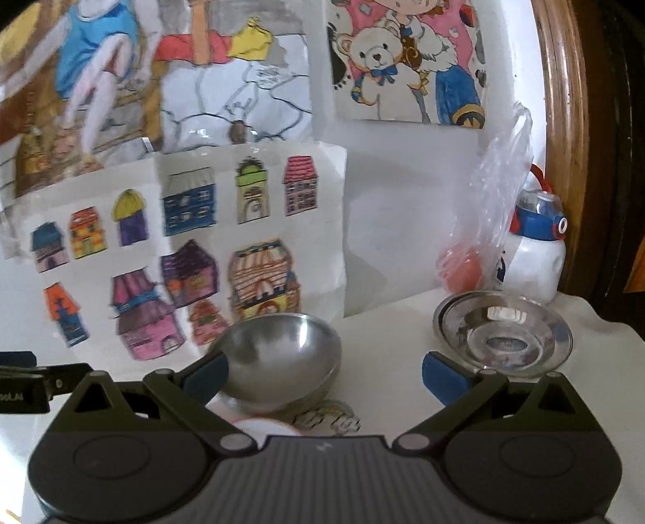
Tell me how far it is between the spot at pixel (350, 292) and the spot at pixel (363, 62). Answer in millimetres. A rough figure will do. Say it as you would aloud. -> two hundred eighty-five millimetres
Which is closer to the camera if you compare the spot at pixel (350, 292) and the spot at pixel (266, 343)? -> the spot at pixel (266, 343)
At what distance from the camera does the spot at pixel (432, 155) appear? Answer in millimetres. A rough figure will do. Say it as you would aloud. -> three hundred sixty-eight millimetres
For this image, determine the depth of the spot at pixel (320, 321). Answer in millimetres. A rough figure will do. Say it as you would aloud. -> two hundred ninety-eight millimetres
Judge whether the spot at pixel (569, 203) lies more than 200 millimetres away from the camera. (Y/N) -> Y
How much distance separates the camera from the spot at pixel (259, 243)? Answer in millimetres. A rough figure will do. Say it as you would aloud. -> three hundred twenty-three millimetres
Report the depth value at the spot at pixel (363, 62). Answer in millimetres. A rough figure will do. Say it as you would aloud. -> two hundred eighty-nine millimetres
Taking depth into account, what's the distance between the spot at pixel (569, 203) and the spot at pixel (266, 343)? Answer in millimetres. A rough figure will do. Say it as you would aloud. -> four hundred eighty-one millimetres
